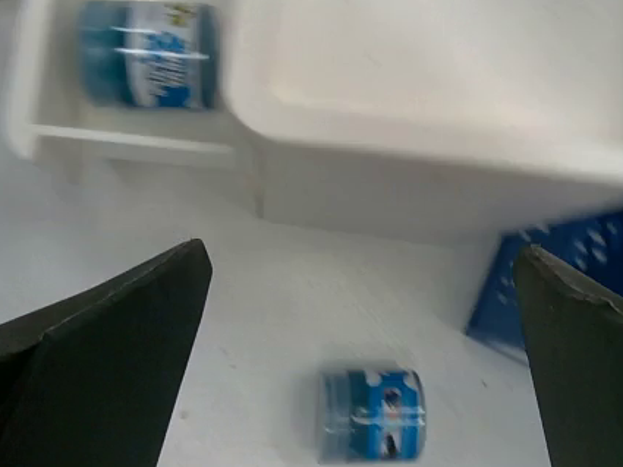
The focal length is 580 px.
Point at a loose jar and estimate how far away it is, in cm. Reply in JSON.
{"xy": [373, 413], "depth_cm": 38.9}
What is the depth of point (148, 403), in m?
0.11
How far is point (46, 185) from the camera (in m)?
0.43
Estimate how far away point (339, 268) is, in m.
0.46
